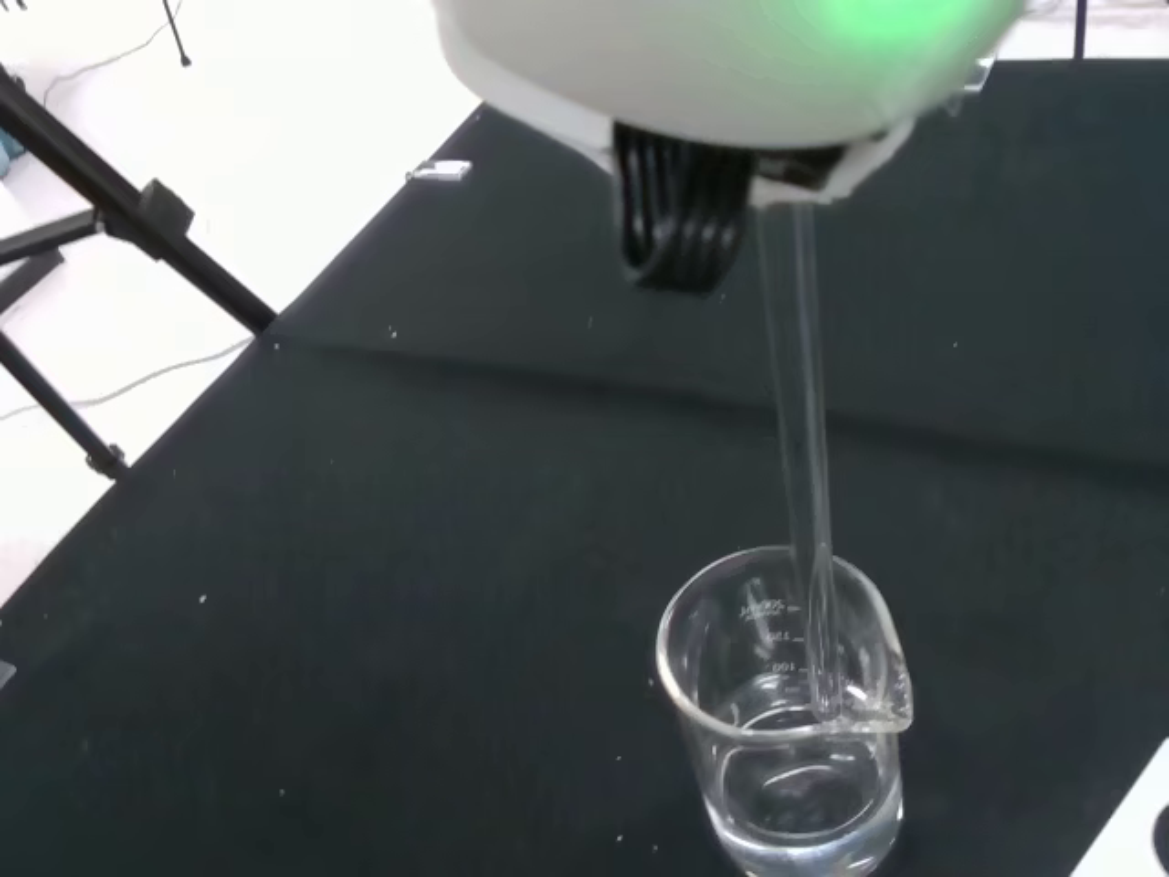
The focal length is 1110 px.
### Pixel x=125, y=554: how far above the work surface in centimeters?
0.0 centimeters

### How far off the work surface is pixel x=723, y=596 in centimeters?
8.2 centimeters

